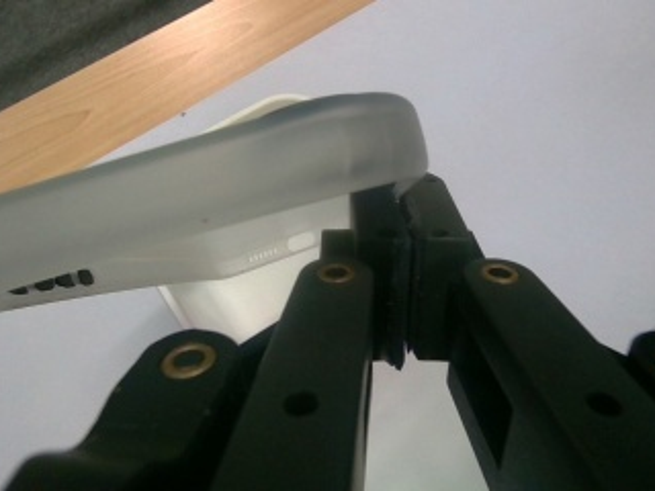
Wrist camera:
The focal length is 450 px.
[request] How much farther away does the point at x=187, y=115 sit than the point at x=342, y=262? Use millimeters. Reply in plain English.
[reply] How much farther the point at x=187, y=115 is than the point at x=342, y=262 from the camera: 228 mm.
[request] Using depth, how far is the point at x=565, y=238 from the point at x=342, y=262? Use millimeters. Reply in plain English.
[reply] The distance from the point at x=565, y=238 to the point at x=342, y=262 is 233 mm.
[request] How much farther from the viewer is the point at x=565, y=238 than the point at x=424, y=271? Use millimeters. Reply in plain English.
[reply] Measured from the camera, the point at x=565, y=238 sits behind the point at x=424, y=271 by 181 mm.
